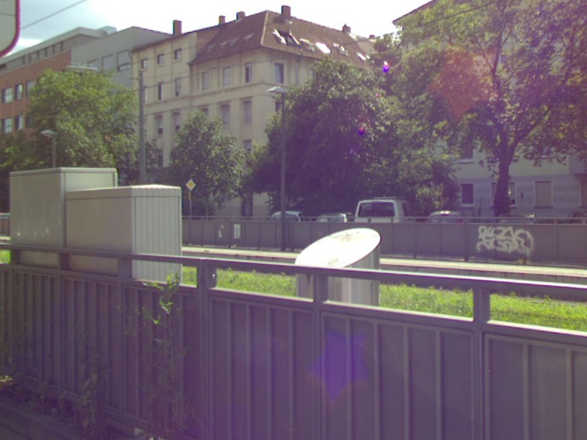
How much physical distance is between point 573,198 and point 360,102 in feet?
51.2

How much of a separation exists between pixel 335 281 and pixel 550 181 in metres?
29.6

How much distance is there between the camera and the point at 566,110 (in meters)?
26.1

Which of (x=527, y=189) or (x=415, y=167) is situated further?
(x=527, y=189)

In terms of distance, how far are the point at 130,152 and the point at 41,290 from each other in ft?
138

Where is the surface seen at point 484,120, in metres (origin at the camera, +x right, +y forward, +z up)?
(7.78, 27.18, 3.94)

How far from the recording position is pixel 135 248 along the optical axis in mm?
3611

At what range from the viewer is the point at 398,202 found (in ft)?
87.0

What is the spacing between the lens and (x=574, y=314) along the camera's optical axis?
8929 mm

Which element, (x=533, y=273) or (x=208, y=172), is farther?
(x=208, y=172)

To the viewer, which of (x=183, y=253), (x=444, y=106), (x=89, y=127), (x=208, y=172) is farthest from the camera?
(x=89, y=127)

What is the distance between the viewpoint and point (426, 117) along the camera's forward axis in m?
30.1

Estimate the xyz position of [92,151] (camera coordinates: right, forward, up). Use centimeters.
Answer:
(-1363, 4704, 456)

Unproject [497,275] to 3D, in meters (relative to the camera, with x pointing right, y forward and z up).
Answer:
(3.62, 11.93, -0.96)

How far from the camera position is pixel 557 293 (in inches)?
438

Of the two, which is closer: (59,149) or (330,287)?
(330,287)

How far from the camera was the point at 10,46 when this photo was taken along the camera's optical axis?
5.64 meters

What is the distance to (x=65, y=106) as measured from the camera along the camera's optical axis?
52218 mm

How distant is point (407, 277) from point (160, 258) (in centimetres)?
1023

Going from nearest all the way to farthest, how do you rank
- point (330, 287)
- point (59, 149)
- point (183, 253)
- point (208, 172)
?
point (183, 253), point (330, 287), point (208, 172), point (59, 149)

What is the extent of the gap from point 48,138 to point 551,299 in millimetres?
43395

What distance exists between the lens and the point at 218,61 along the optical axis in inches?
2494

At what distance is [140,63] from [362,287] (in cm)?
6500
